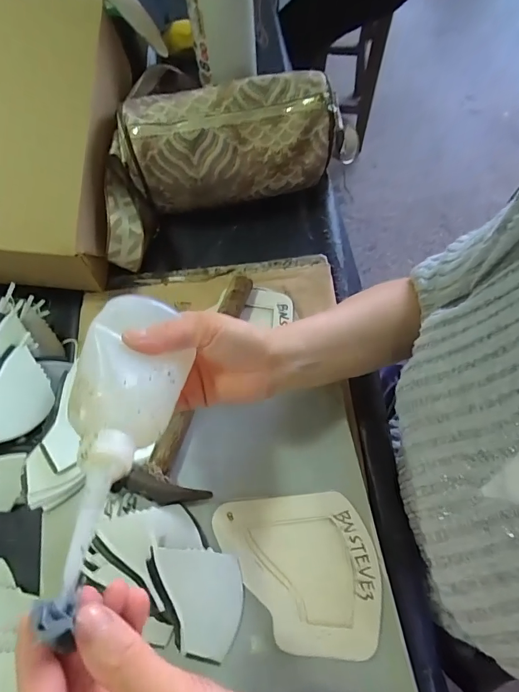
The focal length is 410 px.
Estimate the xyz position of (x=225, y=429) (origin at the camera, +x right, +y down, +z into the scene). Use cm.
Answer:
(-3.1, 7.7, 37.7)

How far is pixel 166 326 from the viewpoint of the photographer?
0.890 ft

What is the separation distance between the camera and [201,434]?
0.375 metres

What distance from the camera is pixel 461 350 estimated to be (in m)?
0.272

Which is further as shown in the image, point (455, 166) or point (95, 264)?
point (455, 166)

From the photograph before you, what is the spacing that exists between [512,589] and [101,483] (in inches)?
8.79

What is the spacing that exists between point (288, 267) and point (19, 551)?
403 millimetres

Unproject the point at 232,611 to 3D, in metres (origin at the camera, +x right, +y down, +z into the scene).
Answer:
(-0.021, 0.211, 0.325)

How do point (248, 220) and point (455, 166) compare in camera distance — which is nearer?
point (248, 220)

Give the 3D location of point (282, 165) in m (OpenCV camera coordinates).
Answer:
(0.026, -0.203, 0.462)

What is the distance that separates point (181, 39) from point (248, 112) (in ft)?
0.974

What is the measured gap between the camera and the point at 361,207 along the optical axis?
1.454 m

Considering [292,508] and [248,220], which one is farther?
[248,220]

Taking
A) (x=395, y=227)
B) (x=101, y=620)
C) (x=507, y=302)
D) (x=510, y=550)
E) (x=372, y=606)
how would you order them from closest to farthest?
(x=101, y=620) < (x=510, y=550) < (x=507, y=302) < (x=372, y=606) < (x=395, y=227)

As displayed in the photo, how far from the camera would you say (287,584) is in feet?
1.099

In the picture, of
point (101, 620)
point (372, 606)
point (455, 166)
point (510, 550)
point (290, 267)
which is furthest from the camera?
point (455, 166)

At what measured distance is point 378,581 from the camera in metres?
0.334

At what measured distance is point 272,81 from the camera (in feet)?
1.396

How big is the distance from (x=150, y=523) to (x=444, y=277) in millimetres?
316

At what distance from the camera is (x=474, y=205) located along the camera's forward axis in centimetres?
157.7

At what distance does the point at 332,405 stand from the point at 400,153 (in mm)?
1501

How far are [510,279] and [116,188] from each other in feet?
1.257

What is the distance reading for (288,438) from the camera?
0.380 m
